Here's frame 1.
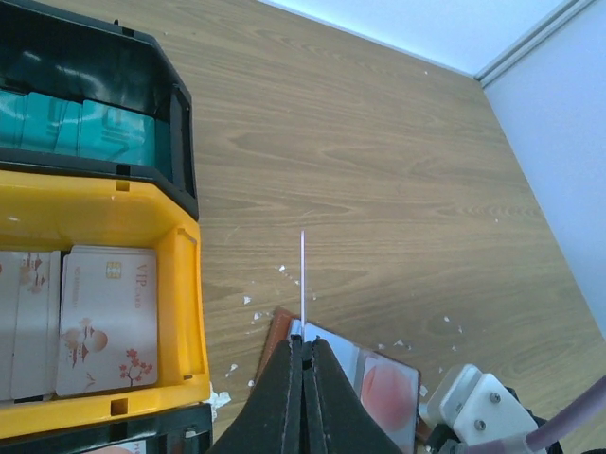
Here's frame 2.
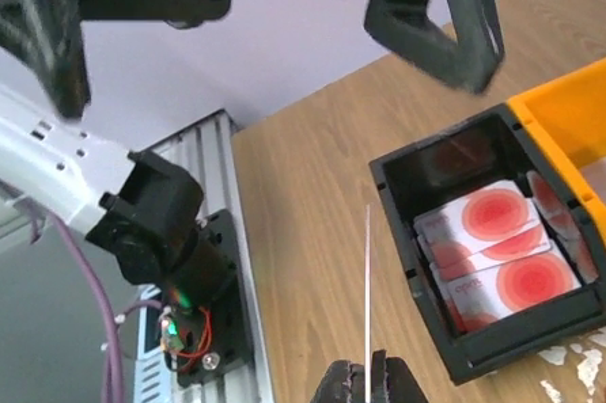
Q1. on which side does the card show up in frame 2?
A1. right

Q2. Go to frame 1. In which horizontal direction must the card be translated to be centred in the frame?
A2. right

